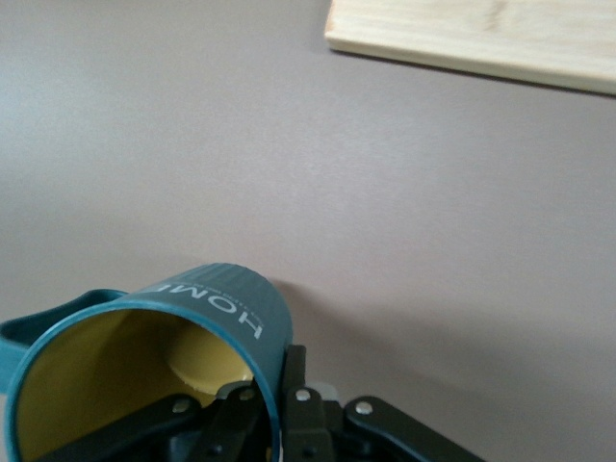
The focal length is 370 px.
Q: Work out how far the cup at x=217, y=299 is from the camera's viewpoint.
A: 5.1 inches
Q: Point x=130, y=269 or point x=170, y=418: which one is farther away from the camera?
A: point x=130, y=269
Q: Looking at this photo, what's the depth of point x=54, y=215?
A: 12.1 inches
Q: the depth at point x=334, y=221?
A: 10.0 inches
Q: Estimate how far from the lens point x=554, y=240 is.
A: 8.9 inches
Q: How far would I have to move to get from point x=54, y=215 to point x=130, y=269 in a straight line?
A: 3.4 inches
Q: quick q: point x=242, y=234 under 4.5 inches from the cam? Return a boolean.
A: false
